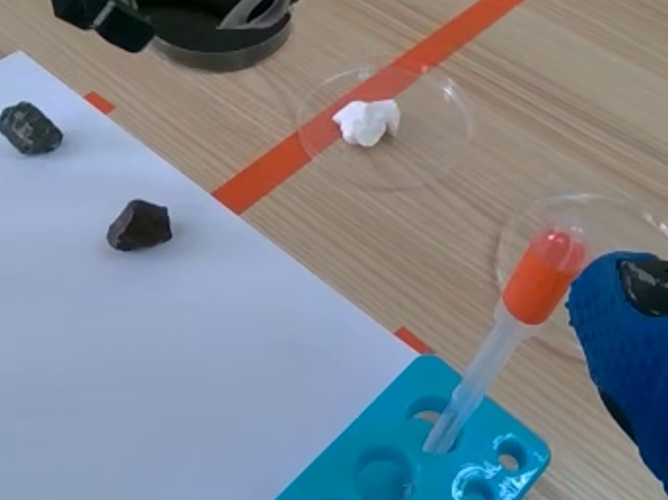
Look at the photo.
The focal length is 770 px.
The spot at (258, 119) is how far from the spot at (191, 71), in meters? 0.054 m.
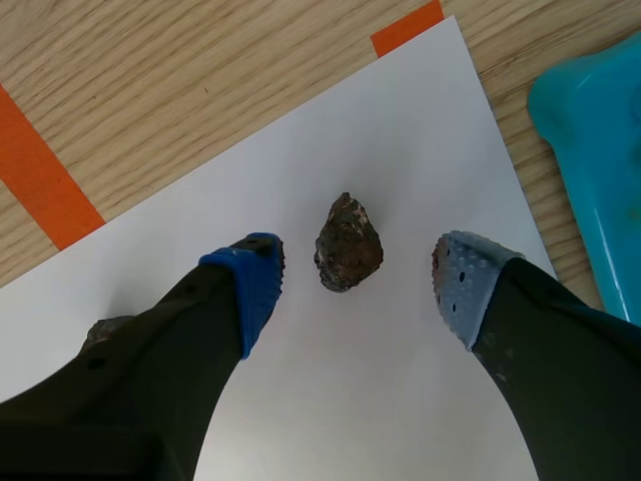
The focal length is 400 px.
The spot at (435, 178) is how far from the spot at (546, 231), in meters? 0.039 m.
